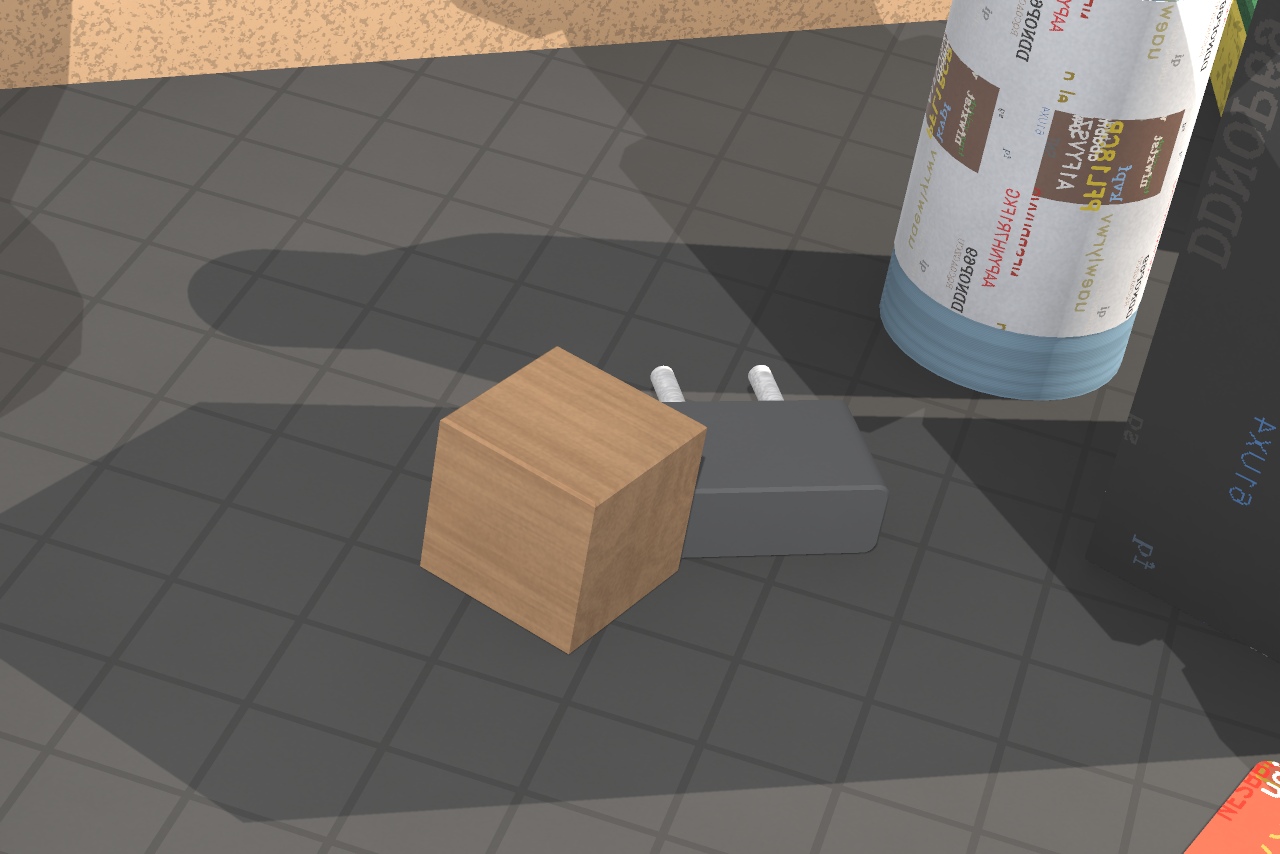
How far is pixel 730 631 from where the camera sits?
47.8 cm

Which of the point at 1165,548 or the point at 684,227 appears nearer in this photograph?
the point at 1165,548

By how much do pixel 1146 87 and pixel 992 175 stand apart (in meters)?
0.033

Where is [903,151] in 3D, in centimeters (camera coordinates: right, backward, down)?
(5.8, -62.3, -6.1)

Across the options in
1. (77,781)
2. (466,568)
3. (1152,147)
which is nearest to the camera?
(77,781)

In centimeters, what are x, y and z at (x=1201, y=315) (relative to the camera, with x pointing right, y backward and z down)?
(9.4, -47.4, -1.9)

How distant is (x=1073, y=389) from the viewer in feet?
1.811

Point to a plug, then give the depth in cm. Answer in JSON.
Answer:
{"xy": [778, 475], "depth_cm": 49.1}

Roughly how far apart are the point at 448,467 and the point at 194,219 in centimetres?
11.8

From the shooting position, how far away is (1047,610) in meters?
0.496

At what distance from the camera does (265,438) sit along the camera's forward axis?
50.2 cm

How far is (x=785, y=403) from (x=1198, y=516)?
0.076m

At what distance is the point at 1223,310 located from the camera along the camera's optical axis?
1.546 ft

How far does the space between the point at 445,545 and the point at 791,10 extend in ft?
0.752

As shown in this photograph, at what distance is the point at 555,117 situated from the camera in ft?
2.007

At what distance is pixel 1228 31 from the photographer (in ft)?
2.166

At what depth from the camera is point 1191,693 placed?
0.484 metres

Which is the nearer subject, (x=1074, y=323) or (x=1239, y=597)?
(x=1239, y=597)
